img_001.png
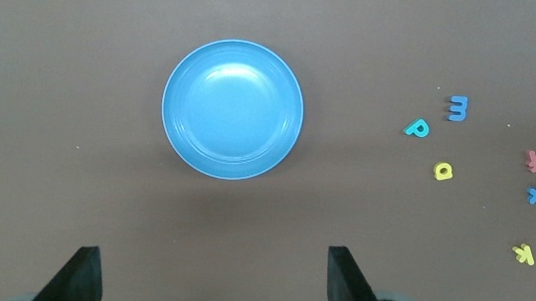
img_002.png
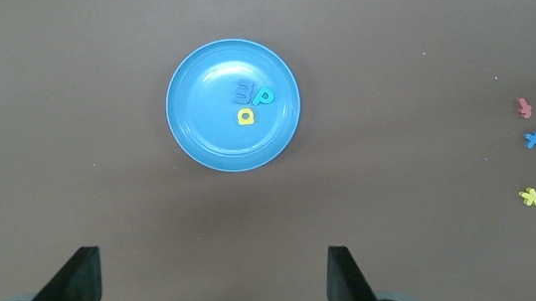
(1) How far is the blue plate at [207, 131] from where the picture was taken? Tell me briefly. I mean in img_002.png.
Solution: The camera is 58.9cm from the blue plate at [207, 131].
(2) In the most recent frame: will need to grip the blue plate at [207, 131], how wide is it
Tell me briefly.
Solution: I'd put it at 19.9cm.
